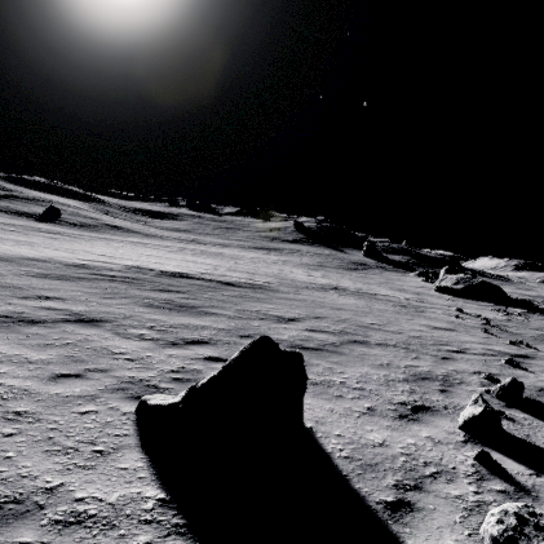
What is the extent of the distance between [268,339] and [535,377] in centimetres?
802

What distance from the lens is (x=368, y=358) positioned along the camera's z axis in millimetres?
8480

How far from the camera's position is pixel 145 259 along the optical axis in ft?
71.9

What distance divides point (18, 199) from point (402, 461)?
60.6 metres

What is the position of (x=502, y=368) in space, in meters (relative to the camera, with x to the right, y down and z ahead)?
(5.45, 2.30, 9.24)

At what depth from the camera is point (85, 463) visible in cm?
341

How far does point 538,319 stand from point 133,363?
2575 centimetres

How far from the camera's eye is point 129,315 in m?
9.21

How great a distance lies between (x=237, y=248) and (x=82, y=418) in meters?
48.6

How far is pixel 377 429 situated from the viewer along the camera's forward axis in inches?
193

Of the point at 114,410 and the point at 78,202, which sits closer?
the point at 114,410

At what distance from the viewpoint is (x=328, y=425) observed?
483cm

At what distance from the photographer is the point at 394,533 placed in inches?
117

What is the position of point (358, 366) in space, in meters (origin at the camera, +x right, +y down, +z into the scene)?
(1.69, 1.84, 7.80)

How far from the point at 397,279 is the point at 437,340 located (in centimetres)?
3172

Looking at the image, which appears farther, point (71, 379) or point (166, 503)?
point (71, 379)

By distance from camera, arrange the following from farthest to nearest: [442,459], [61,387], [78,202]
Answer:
[78,202], [61,387], [442,459]

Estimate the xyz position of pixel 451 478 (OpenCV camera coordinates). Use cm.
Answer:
(181, 209, 393)

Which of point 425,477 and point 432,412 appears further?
point 432,412

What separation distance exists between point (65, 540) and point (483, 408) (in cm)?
490

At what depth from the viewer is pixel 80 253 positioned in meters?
19.8

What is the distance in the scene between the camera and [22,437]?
3690 mm

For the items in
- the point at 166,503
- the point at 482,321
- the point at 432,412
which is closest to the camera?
the point at 166,503
